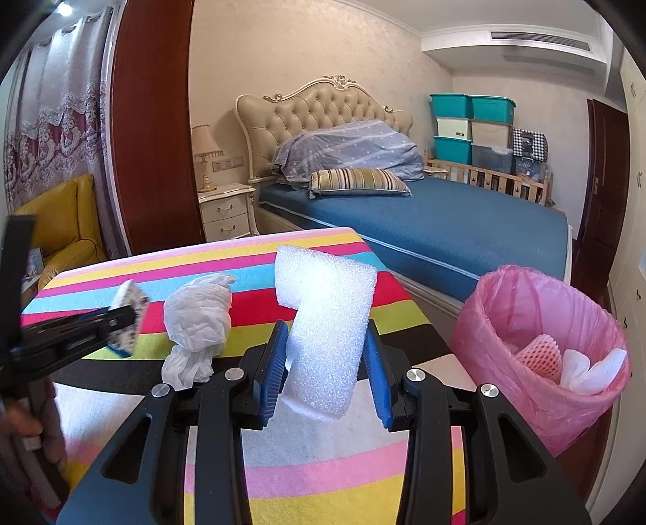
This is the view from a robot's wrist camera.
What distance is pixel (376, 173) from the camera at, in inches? Roughly 52 in.
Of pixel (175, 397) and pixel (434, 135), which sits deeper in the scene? Looks like pixel (434, 135).
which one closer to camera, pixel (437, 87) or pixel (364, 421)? It's pixel (364, 421).
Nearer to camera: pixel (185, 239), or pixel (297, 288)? The closer one is pixel (297, 288).
